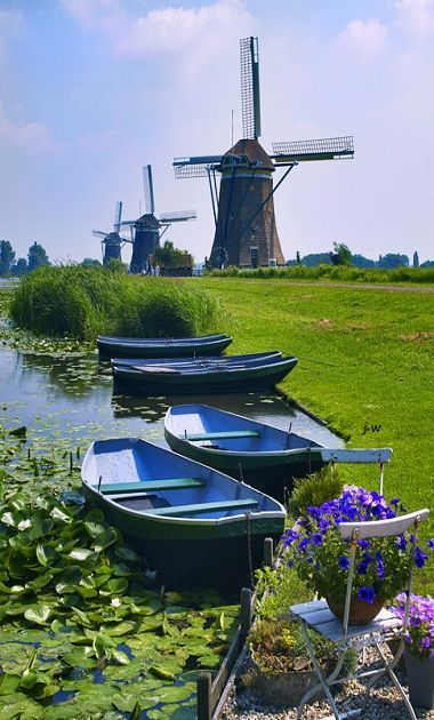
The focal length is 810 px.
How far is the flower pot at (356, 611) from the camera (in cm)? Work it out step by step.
Edges: (328, 605), (383, 605)
Physical span ≈ 30.9 cm
Span in pixels = 383 - 328 = 55 px
Depth = focal length · physical span / span in pixels = 810 · 30.9 / 55 = 455.1 cm
